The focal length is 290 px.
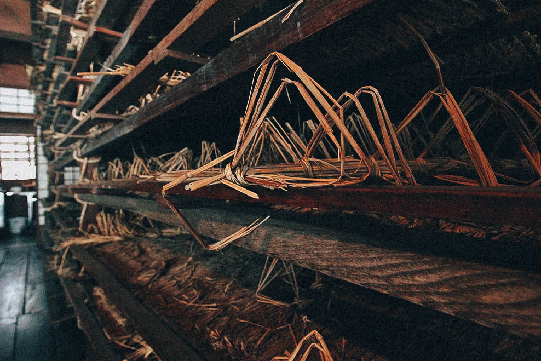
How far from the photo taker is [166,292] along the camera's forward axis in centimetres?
156

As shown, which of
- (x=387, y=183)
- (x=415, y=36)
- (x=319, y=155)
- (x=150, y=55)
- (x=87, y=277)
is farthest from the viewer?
(x=87, y=277)

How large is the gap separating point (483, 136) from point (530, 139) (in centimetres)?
86

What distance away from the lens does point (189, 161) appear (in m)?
1.57

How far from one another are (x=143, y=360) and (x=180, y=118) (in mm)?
1149

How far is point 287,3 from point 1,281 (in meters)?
5.31

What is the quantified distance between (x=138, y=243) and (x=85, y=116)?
1193 millimetres

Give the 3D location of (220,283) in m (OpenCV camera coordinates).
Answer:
(-0.27, 0.55, 1.57)

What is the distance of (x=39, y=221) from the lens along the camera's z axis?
6195 millimetres

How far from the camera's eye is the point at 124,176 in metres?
2.61

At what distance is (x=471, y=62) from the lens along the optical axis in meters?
0.87

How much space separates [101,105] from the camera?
1583mm

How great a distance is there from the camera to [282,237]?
651 mm

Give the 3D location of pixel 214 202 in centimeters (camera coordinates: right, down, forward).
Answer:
(-20, 7, 100)

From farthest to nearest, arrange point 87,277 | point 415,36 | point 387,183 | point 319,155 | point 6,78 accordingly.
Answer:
point 6,78
point 87,277
point 319,155
point 415,36
point 387,183

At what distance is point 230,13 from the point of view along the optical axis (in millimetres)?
765

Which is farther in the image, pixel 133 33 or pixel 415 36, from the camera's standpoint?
pixel 133 33

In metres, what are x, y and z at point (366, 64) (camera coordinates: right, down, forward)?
(0.27, -0.33, 0.82)

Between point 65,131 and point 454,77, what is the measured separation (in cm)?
366

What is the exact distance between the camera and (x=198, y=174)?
83 centimetres

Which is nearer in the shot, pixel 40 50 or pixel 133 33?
pixel 133 33

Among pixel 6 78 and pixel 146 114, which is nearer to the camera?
pixel 146 114

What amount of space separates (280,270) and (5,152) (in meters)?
10.0
